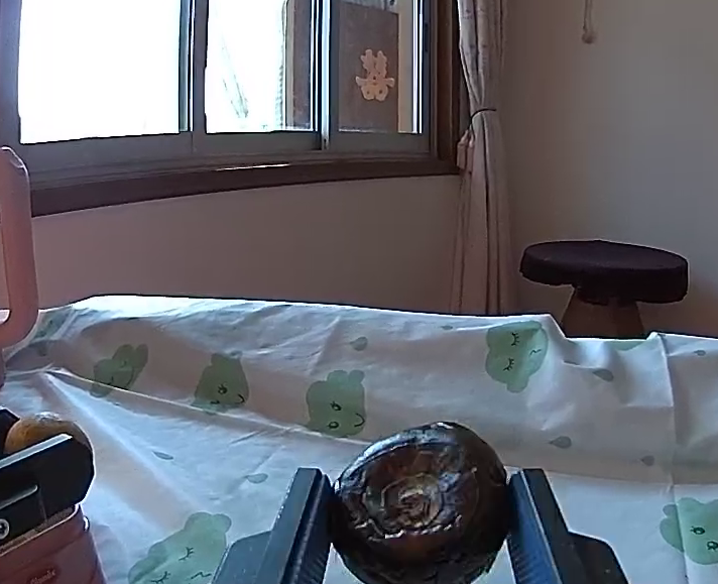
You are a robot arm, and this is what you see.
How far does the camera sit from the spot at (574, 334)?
It's about 79.9 inches away.
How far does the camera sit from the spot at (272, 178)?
It's about 66.0 inches away.
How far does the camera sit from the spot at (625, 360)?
It's about 15.0 inches away.
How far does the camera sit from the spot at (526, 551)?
It's about 3.8 inches away.
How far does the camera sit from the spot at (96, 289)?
It's about 51.9 inches away.
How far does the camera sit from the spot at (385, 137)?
It's about 86.1 inches away.
